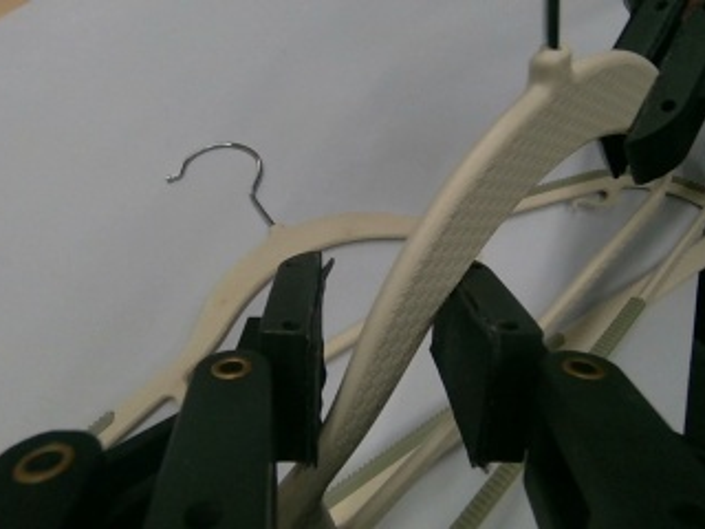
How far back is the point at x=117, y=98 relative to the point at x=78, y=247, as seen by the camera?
The extra depth of the point at x=117, y=98 over the point at x=78, y=247 is 69mm.
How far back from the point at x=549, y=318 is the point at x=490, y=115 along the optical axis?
In this image, the point at x=490, y=115 is behind the point at x=549, y=318 by roughly 86mm.
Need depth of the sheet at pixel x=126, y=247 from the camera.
From the lens, the sheet at pixel x=126, y=247 is about 237mm away.
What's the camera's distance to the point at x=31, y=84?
The depth at the point at x=31, y=84 is 311mm.
